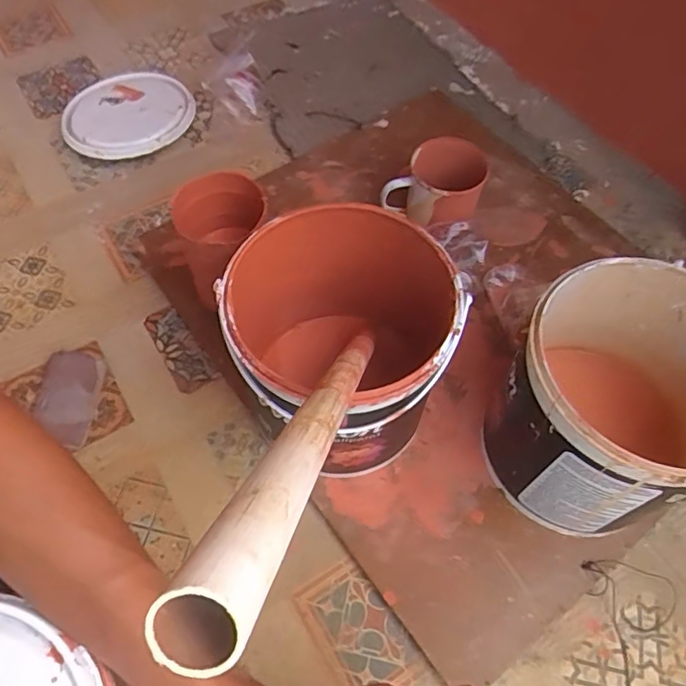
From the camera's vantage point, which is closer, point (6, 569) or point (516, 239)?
point (6, 569)

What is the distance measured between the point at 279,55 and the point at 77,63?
0.30 meters

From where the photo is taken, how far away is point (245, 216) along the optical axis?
0.53 meters

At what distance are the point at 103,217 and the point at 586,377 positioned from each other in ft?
1.92

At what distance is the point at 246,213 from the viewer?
1.744ft

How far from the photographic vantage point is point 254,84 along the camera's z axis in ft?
2.43

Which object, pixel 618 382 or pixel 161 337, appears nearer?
pixel 618 382

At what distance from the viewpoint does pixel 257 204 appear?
522 mm

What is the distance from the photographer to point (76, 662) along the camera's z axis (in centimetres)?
29.4

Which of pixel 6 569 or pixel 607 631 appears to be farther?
pixel 607 631

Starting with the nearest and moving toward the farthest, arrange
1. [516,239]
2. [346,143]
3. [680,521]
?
[680,521], [516,239], [346,143]

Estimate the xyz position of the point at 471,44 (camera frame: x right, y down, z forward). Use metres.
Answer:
(0.197, -0.456, 0.857)

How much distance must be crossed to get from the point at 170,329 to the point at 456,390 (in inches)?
12.30

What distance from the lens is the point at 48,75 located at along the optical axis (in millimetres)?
813

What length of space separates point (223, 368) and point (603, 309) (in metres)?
0.37

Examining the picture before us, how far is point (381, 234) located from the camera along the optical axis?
1.511 ft

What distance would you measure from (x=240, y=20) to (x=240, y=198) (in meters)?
0.52

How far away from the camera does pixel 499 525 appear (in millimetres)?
511

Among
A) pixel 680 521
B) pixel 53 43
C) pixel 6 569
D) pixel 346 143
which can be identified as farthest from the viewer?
pixel 53 43

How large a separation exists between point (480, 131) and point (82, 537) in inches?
27.97

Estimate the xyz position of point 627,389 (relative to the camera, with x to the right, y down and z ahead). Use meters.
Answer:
(0.273, 0.044, 0.538)

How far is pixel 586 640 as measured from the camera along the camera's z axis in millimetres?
473

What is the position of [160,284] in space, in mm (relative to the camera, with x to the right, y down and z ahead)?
(-210, -67, 644)
